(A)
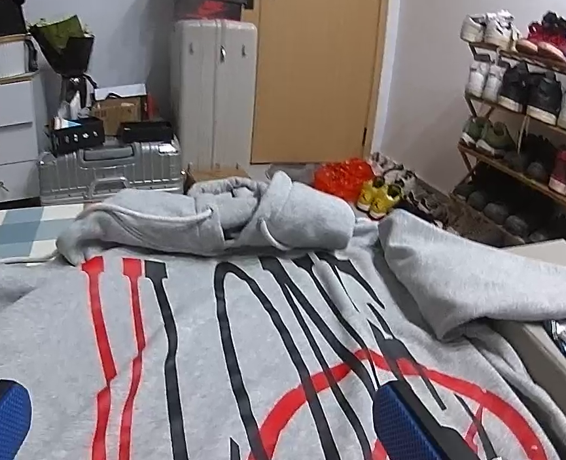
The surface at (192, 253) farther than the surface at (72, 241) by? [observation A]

approx. 2.2 inches

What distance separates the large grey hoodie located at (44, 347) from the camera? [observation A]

approx. 8.4 inches

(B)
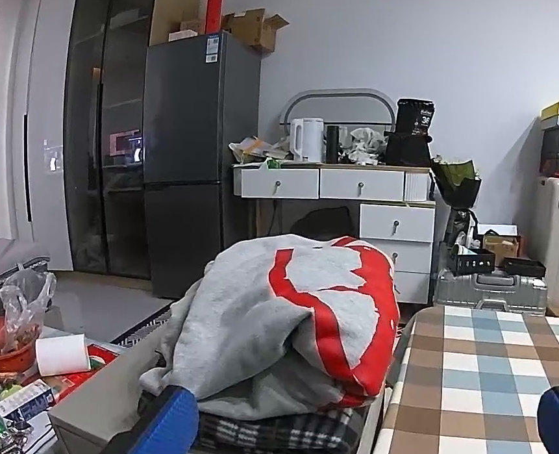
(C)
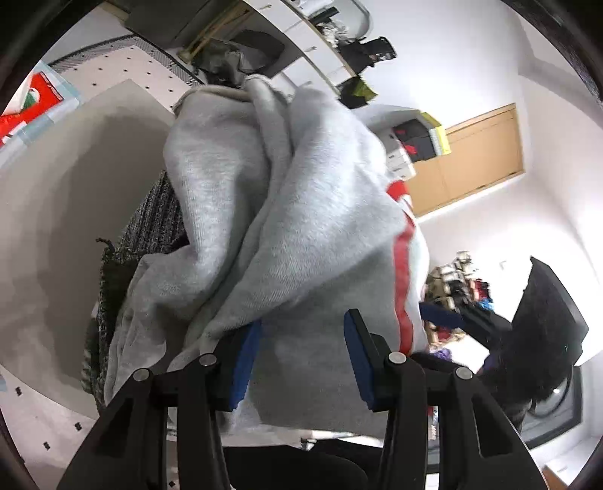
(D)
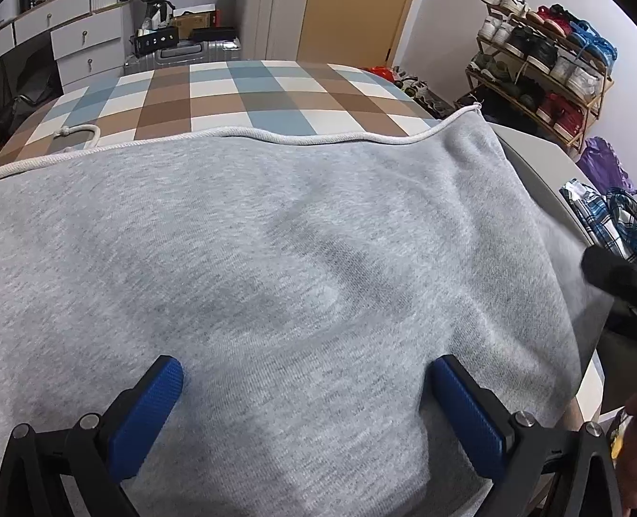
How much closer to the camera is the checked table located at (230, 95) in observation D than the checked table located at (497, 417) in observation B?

5.8 inches

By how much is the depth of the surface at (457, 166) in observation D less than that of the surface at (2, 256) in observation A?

4.3 inches

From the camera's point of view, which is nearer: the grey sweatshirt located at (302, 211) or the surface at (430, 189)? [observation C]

the grey sweatshirt located at (302, 211)

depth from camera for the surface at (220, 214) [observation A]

approx. 13.5 inches

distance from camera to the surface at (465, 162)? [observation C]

approx. 73.1 inches

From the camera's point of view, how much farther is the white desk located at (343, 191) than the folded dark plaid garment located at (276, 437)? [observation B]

approx. 60.0 inches

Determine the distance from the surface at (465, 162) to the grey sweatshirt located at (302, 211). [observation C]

approx. 104.8 inches

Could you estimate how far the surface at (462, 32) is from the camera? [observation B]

approx. 76.5 inches

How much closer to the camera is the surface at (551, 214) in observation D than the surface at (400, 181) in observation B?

60.1 inches

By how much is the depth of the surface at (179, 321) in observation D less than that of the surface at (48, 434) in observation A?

2.6 inches

